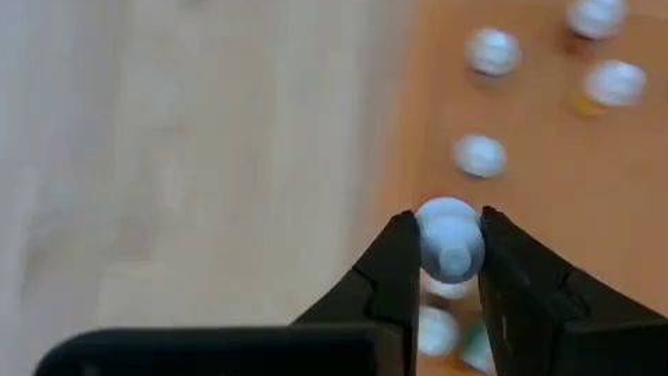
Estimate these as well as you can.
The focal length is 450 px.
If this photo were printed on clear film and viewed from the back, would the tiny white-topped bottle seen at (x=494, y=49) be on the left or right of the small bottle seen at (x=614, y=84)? right
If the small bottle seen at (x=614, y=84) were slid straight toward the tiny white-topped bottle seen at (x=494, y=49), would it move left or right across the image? left
